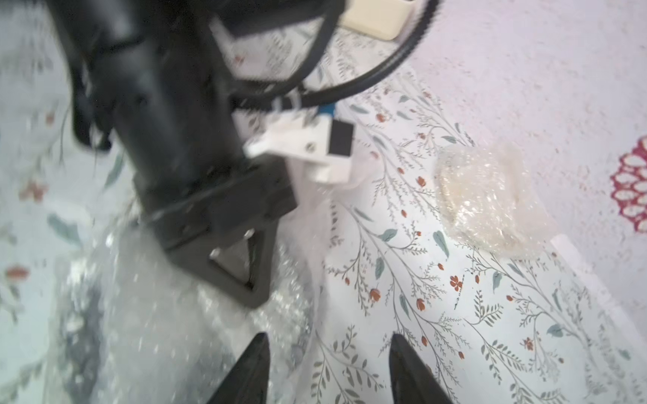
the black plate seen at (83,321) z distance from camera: 16.3 centimeters
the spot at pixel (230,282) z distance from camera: 16.0 centimeters
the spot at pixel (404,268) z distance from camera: 26.5 centimeters
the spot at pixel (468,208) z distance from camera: 34.3 centimeters
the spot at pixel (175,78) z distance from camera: 11.1 centimeters
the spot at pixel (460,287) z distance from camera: 27.9 centimeters
